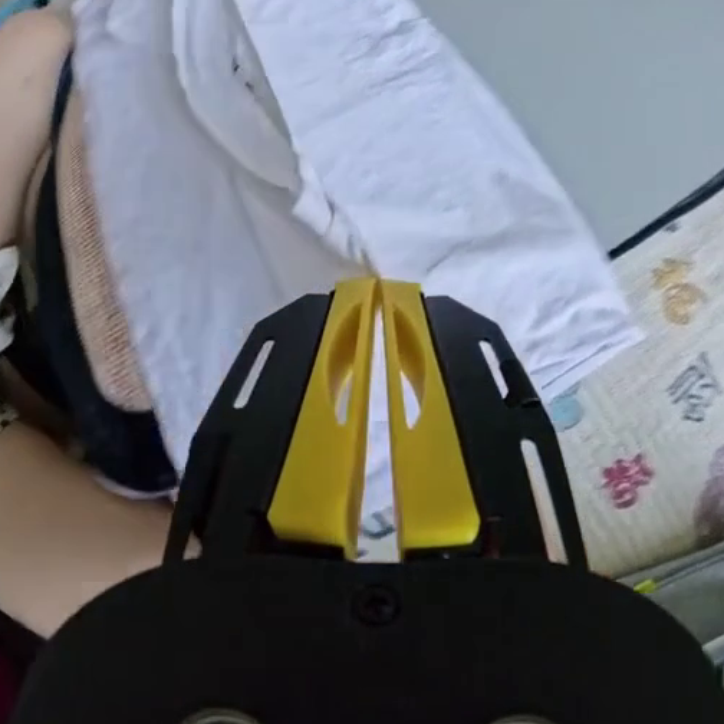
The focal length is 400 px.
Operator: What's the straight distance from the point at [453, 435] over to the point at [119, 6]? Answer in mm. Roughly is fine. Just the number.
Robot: 631
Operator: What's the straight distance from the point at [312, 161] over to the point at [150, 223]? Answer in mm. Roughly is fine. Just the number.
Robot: 161
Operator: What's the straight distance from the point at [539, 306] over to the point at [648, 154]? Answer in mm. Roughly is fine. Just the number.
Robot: 251
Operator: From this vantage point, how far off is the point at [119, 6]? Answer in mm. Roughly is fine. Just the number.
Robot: 335
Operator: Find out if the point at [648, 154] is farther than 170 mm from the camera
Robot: yes
